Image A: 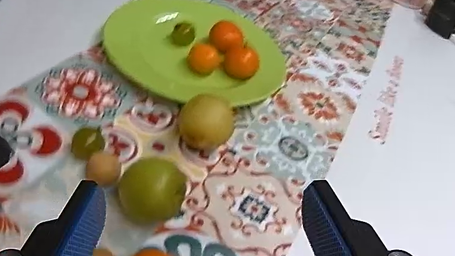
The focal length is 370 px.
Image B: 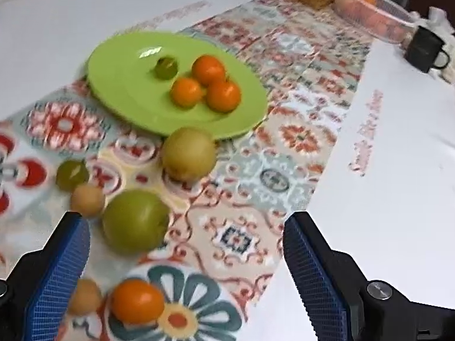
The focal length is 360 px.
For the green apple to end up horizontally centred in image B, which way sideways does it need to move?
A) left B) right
B
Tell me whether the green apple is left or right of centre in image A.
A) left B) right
A
